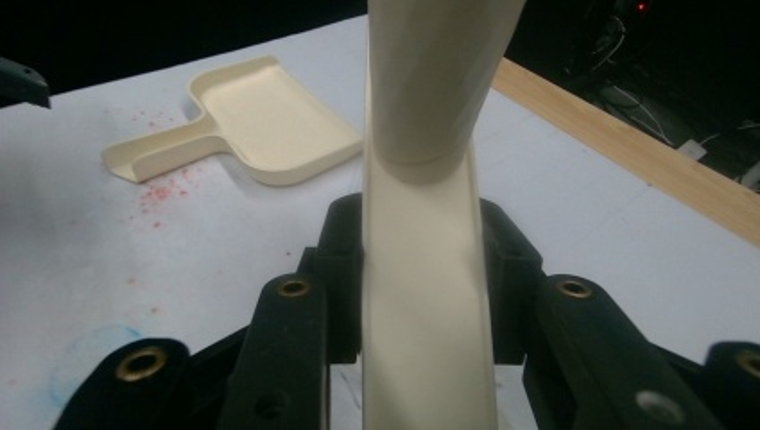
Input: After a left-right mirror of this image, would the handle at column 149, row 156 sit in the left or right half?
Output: Right
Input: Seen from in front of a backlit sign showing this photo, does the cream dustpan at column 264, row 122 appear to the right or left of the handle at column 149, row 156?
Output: Right
